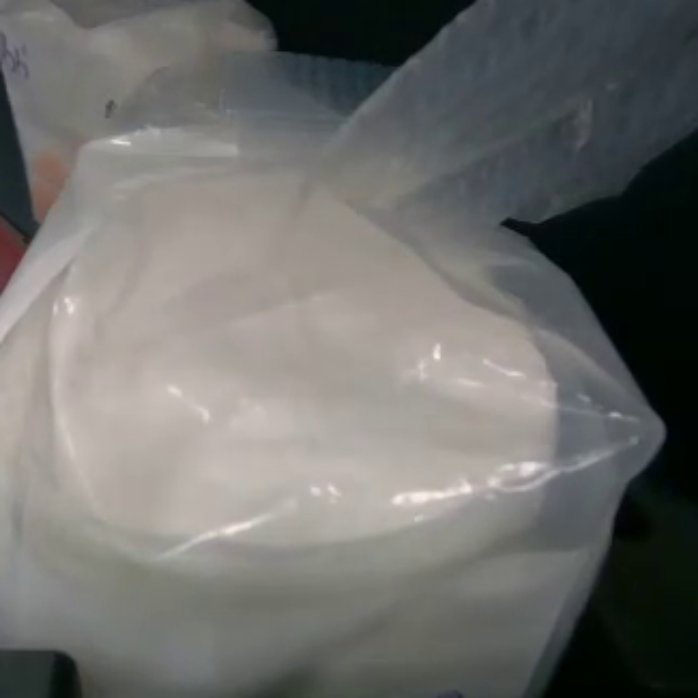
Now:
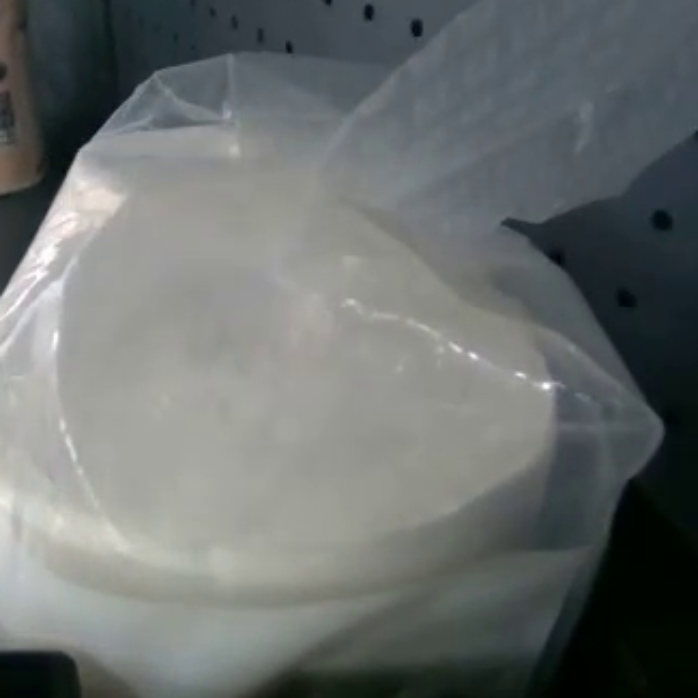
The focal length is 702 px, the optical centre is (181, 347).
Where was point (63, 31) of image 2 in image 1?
out of view
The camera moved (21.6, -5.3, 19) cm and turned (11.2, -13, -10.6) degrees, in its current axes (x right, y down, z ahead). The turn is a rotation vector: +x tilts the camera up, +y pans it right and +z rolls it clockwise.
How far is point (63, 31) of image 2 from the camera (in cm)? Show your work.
Same point in image 1: out of view, so can't triangulate
Estimated depth ≈ 49.4 cm
